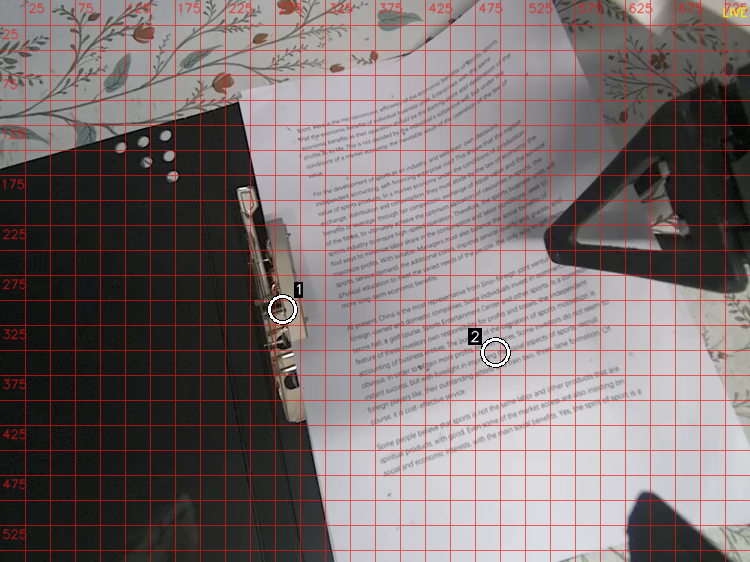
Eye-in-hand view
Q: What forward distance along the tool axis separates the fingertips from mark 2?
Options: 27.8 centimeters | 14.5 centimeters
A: 14.5 centimeters
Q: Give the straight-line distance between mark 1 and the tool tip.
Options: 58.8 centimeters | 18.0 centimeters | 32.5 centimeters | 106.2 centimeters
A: 18.0 centimeters
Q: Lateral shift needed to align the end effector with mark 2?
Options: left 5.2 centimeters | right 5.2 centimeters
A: right 5.2 centimeters
